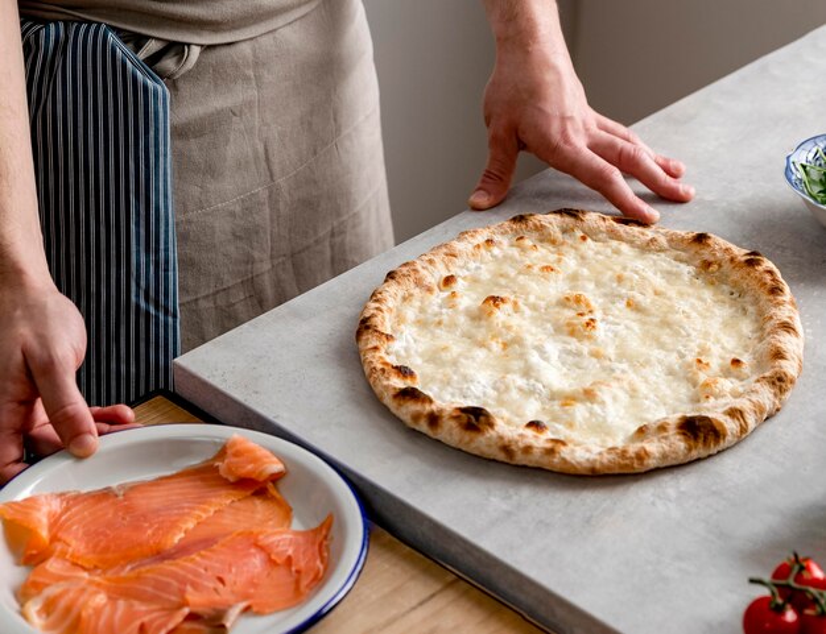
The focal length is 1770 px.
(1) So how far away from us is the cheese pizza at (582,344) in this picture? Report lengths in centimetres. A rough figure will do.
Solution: 123 cm
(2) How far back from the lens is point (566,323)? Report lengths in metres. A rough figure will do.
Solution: 1.24 m
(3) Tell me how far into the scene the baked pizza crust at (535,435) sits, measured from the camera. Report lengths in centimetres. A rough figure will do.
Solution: 113 cm
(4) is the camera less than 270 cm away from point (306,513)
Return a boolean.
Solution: true
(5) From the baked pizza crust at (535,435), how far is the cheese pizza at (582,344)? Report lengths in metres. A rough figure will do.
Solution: 0.12 m
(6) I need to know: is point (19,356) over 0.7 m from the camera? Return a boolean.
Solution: true
